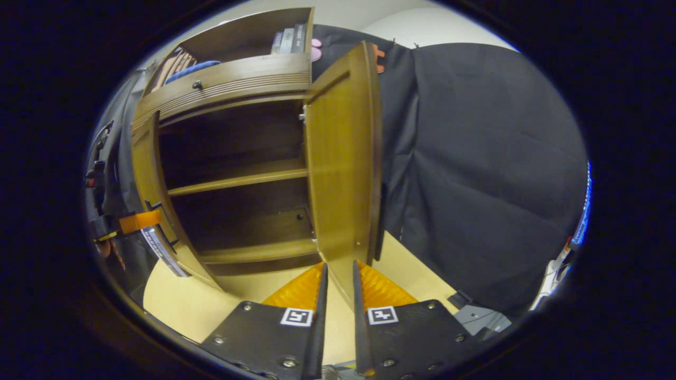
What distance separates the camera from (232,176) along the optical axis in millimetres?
356

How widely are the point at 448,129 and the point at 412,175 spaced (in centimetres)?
41.5

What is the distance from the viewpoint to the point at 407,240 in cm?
112.8

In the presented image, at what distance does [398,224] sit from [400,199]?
219 mm

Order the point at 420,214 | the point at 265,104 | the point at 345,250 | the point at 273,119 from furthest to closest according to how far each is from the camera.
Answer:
the point at 420,214, the point at 273,119, the point at 265,104, the point at 345,250

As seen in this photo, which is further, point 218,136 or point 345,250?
point 218,136

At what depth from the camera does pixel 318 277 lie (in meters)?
0.113

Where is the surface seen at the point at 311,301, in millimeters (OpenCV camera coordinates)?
(-17, 73, 81)

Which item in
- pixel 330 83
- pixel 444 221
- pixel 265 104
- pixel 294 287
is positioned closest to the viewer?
pixel 294 287

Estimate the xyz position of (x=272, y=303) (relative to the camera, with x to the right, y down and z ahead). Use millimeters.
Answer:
(-40, 74, 75)

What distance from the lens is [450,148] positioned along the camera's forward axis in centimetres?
69.4

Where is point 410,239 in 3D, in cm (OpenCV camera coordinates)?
(51.4, 36.7, 109.6)

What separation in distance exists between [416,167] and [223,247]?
1.064 m

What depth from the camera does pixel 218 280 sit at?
0.387 meters

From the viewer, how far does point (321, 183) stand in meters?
0.285

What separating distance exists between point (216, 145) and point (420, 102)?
108.1 cm

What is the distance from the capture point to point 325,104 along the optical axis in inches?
7.96

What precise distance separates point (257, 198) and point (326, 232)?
0.503 meters

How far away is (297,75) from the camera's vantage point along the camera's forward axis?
28.5 cm

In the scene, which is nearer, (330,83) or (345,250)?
(330,83)

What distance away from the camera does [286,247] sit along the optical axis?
1.589 feet

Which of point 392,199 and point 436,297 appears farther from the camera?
point 392,199

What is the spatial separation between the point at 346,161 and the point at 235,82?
35.2cm
